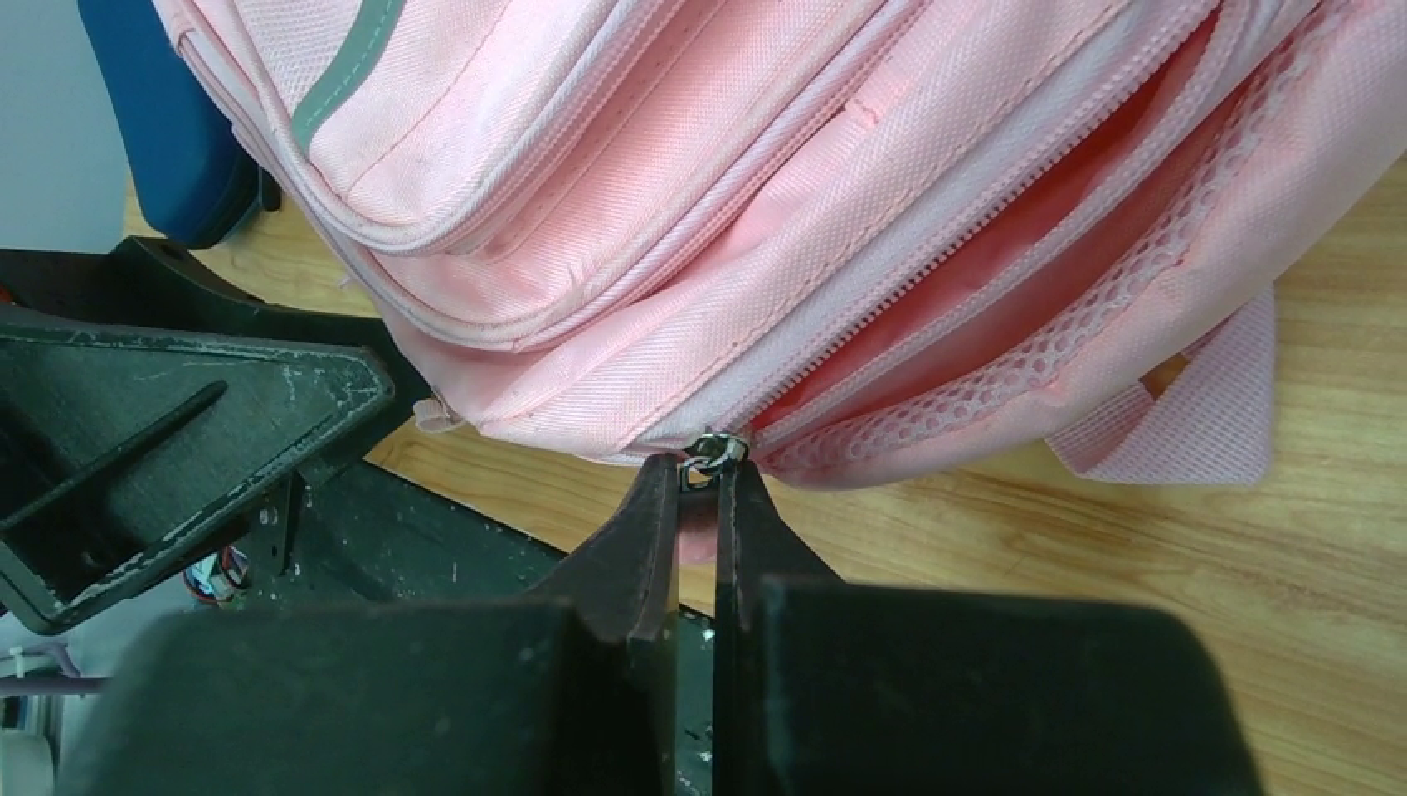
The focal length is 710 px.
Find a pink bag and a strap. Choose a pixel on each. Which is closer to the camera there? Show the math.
Pink bag: at (847, 231), depth ≈ 11.1 cm
Strap: at (1188, 435), depth ≈ 15.8 cm
Comparison: 11.1 < 15.8
Answer: pink bag
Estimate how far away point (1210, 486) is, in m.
0.16
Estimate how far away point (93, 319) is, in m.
0.21
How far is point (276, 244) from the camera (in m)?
0.42
